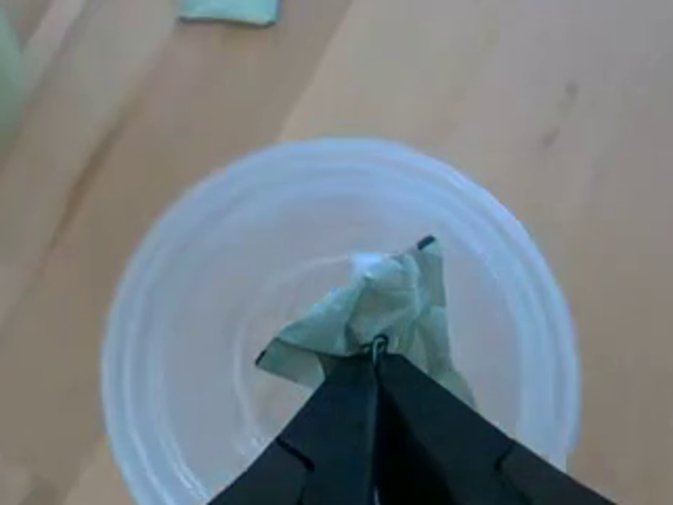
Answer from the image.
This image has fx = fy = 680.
camera proximity the pale green packet @ x=384, y=304 vs the spot at x=468, y=216: the pale green packet @ x=384, y=304
the spot at x=177, y=348 camera distance: 16 cm
the spot at x=644, y=434 depth: 20 cm
nearer the camera, the spot at x=202, y=378 or the spot at x=382, y=40: the spot at x=202, y=378
the spot at x=254, y=45 range from camera: 22 cm
camera range to the spot at x=514, y=97: 21 cm
